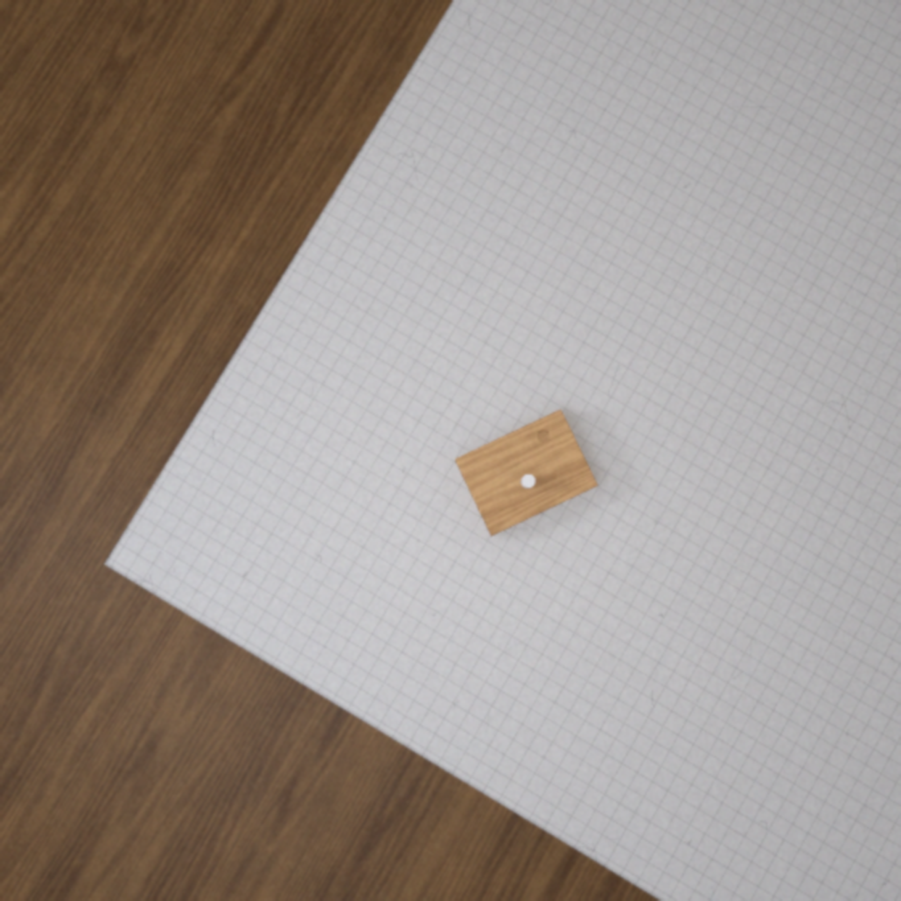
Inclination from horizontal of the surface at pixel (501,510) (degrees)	0 degrees
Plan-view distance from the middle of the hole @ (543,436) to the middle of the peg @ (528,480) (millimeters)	30 mm
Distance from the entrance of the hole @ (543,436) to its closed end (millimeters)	4 mm
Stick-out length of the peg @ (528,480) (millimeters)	11 mm
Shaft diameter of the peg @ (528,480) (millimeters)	8 mm
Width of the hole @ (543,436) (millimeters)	8 mm
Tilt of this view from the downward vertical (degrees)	6 degrees
